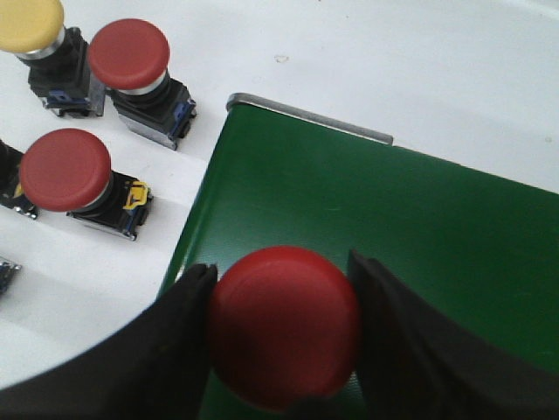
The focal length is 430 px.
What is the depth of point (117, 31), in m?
0.207
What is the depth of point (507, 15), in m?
0.311
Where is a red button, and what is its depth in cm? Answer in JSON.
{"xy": [65, 170], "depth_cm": 18.5}
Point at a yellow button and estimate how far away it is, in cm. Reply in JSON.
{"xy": [31, 24], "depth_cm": 20.7}
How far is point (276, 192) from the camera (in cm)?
19.1
